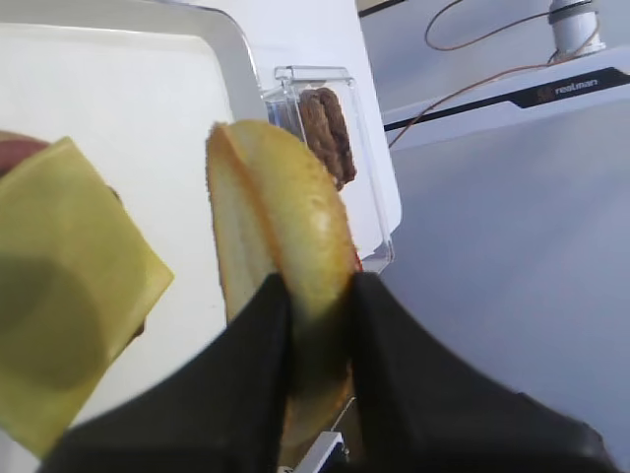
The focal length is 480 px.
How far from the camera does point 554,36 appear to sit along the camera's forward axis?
95.5 centimetres

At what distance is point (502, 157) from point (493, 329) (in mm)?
645

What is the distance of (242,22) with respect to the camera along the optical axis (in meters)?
0.391

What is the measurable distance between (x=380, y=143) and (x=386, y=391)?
1.811 ft

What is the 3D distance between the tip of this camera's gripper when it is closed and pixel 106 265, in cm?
11.7

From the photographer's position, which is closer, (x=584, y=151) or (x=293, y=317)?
(x=293, y=317)

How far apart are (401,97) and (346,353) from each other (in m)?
1.476

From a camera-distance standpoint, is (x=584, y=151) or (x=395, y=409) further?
(x=584, y=151)

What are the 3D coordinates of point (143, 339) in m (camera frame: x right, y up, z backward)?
(-0.094, -0.068, -0.263)

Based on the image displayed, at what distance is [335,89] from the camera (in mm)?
423

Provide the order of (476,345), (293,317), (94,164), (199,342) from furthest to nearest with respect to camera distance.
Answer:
1. (476,345)
2. (199,342)
3. (94,164)
4. (293,317)

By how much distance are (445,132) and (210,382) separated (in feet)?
3.449

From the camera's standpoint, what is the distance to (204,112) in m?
0.333

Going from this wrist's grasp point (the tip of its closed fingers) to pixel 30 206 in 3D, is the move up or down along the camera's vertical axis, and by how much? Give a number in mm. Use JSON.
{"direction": "up", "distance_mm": 31}

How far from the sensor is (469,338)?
182.9cm

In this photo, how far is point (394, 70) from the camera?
1496mm

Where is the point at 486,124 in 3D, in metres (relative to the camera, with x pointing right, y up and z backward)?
(0.356, 0.186, -1.012)

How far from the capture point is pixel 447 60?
4.663 feet

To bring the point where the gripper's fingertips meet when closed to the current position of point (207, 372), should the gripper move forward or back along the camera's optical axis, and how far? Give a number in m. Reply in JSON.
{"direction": "back", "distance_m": 0.048}

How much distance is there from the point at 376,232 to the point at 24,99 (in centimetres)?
33.0

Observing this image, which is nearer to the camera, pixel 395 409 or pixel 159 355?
pixel 395 409

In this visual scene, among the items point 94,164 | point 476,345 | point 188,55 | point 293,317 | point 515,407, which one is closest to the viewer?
point 515,407

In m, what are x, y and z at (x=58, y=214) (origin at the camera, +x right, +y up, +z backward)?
(-0.098, 0.000, -0.184)

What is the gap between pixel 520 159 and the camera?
5.048ft

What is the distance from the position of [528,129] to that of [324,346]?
1.567 meters

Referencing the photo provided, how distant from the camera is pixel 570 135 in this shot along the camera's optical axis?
1462 millimetres

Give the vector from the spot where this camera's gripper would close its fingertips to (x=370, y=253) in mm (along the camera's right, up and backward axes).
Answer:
(52, -11, -344)
